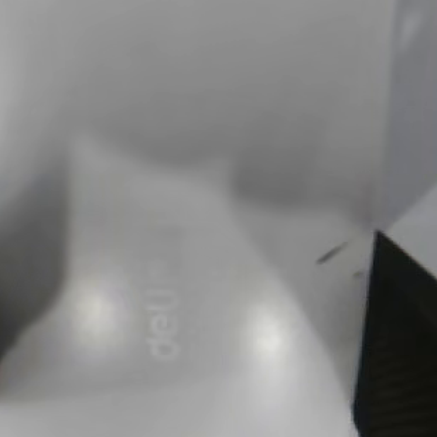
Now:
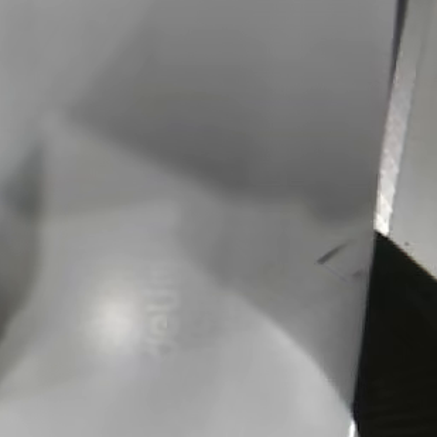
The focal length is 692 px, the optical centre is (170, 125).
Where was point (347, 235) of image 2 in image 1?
moved
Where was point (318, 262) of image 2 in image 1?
moved
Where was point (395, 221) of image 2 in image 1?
out of view
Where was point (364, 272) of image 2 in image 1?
on the gripper
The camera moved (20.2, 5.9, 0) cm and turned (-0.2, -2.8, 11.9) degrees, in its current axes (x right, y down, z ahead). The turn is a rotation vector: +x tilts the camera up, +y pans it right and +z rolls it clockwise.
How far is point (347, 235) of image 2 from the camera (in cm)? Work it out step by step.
In image 1: it moved, so can't triangulate
Depth by eye ≈ 10.3 cm
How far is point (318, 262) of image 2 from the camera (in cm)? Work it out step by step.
In image 1: it moved, so can't triangulate
Depth by eye ≈ 10.4 cm
